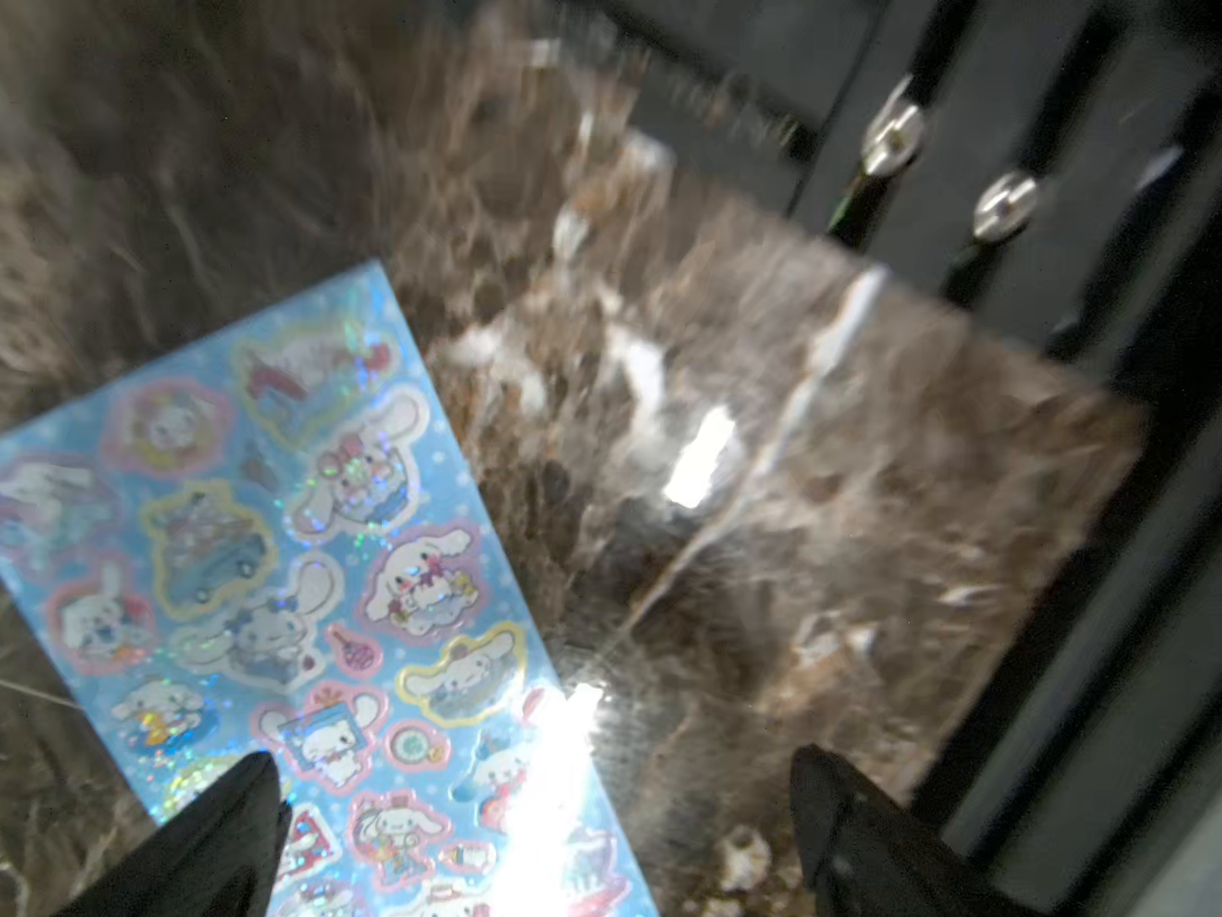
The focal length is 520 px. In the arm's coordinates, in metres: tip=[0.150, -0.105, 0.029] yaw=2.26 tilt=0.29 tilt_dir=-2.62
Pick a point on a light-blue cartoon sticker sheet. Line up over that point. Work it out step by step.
Light-blue cartoon sticker sheet: pixel (231, 526)
Going straight down, the gripper lands at: (534, 722)
Gap right in the image ≈ -0.057 m
Gap up in the image ≈ 0.041 m
Image right, in the arm's axes = (cos(yaw), sin(yaw)) = (cos(2.26), sin(2.26)) = (-0.636, 0.772)
Image up, in the arm's axes = (-sin(yaw), cos(yaw)) = (-0.772, -0.636)
Move = gap right * image right + gap up * image up = -0.057 * (-0.636, 0.772) + 0.041 * (-0.772, -0.636) = (0.005, -0.070) m
New position = tip + move = (0.150, -0.105) + (0.005, -0.070) = (0.155, -0.175) m
Distance to move = sqrt(0.005^2 + (-0.070)^2) = 0.070 m
Lined up before moving (within 0.02 m)? 0.070 >= 0.02, so no
